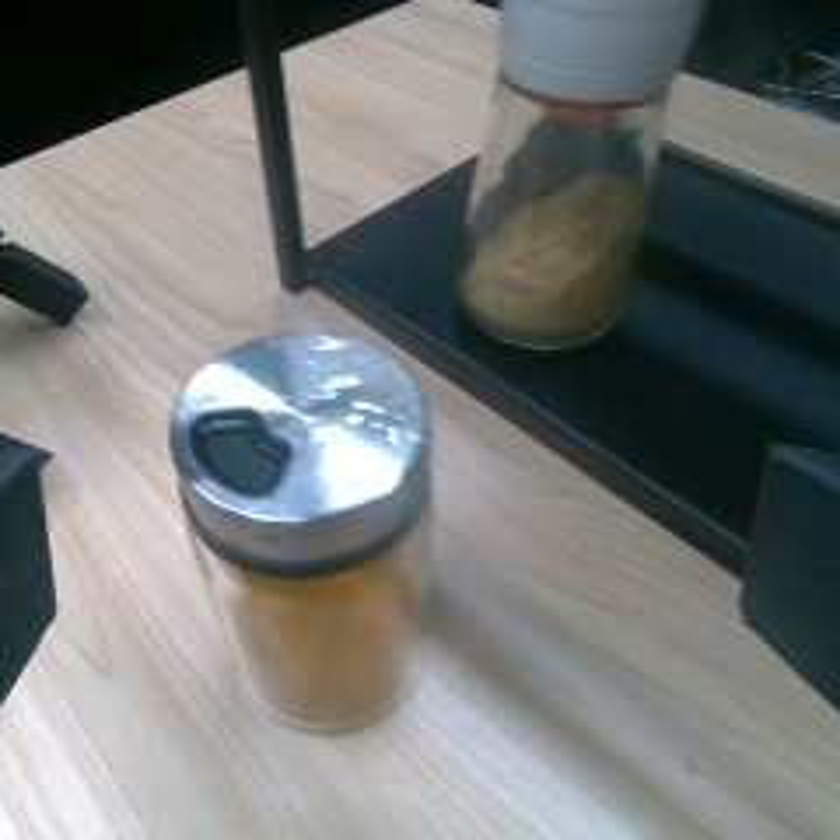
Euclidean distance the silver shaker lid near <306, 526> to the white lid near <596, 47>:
16 centimeters
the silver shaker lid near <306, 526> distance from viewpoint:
13 centimeters
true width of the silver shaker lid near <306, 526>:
5 centimeters
